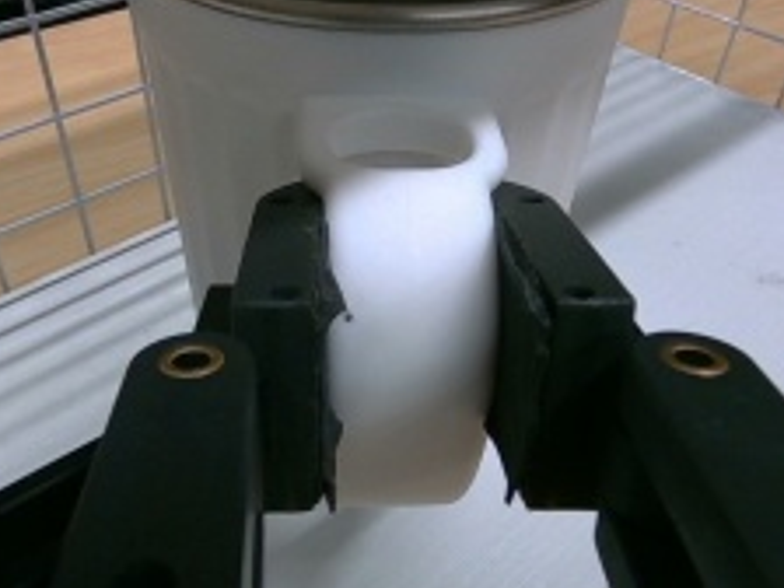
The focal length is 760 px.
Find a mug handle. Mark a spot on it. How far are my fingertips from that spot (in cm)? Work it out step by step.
Where the fingertips would meet: at (383, 233), depth ≈ 10.8 cm
Mug handle: at (404, 239), depth ≈ 8.5 cm
Forward = object depth - fingertip depth = 8.5 - 10.8 = -2.3 cm
Right of the fingertips ≈ 0.1 cm
Down from the fingertips ≈ 0.2 cm
Total distance = √(forward² + right² + down²) = √((-2.3)² + 0.1² + 0.2²) = 2.3 cm
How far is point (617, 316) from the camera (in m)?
0.075
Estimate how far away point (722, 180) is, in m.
0.249
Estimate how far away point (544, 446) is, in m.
0.082
